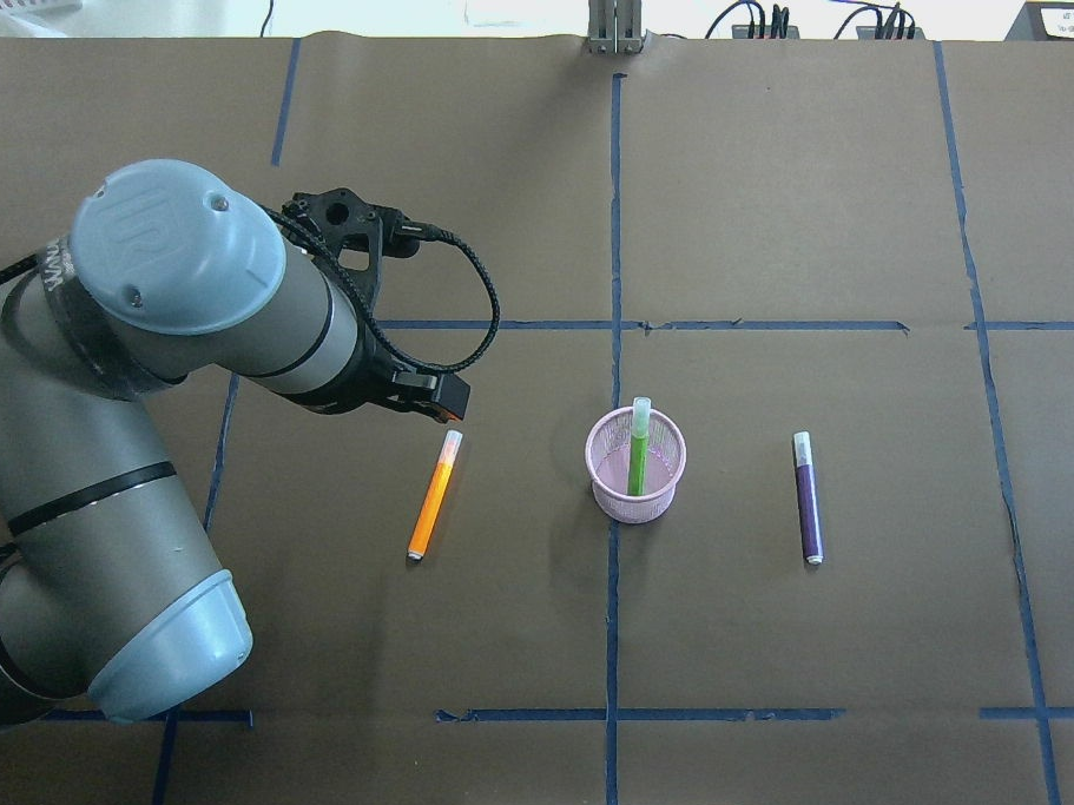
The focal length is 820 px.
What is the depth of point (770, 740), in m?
0.75
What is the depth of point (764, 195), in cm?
96.3
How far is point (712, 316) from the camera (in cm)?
89.9
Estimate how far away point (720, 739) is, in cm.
74.9
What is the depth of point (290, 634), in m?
0.78
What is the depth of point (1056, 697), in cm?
76.5
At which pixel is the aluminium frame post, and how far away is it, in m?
(614, 27), 0.992 m
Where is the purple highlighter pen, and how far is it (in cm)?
(803, 442), 85.2 cm
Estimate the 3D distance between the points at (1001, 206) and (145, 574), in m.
0.93
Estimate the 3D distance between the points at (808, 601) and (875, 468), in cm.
15.8
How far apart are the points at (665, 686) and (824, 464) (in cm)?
27.3
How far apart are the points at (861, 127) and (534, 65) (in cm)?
40.8
